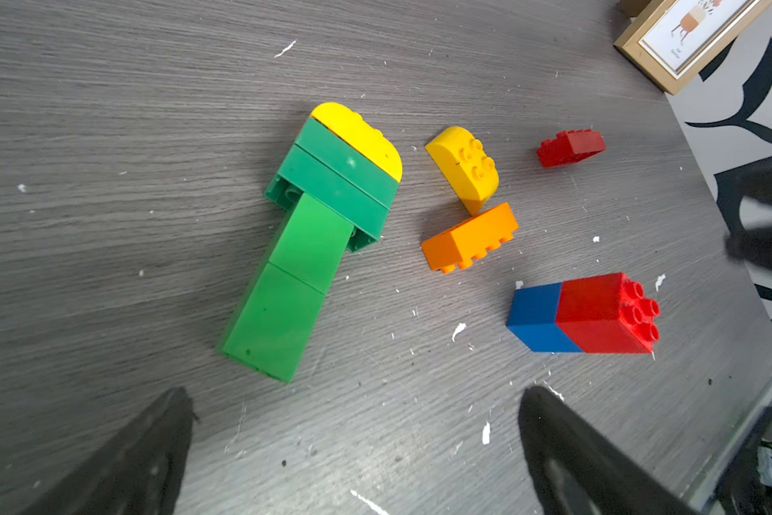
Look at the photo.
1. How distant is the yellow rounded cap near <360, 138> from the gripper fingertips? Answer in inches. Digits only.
5.3
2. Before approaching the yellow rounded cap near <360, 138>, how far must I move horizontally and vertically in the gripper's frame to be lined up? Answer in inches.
0.3 right; 1.4 up
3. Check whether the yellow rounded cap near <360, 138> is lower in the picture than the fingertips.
no
